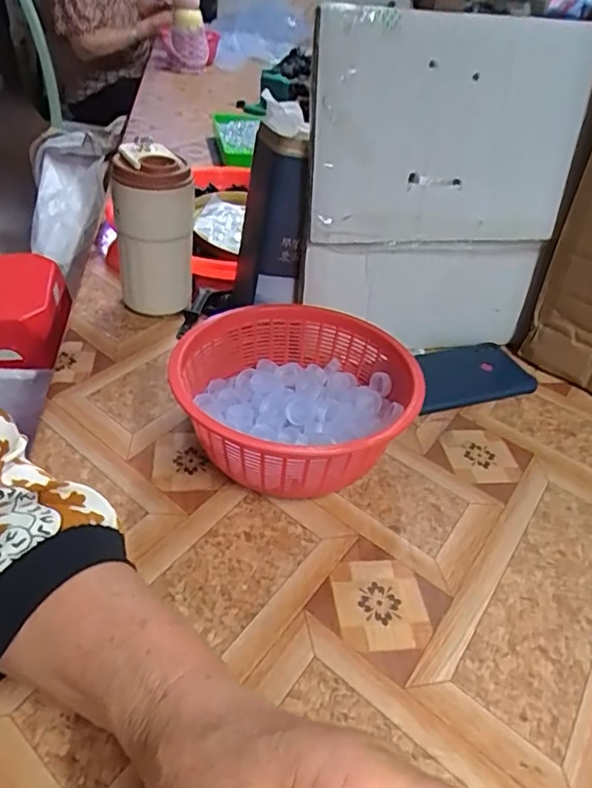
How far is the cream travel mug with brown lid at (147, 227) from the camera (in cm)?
58.4
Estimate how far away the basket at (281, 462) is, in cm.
45.9
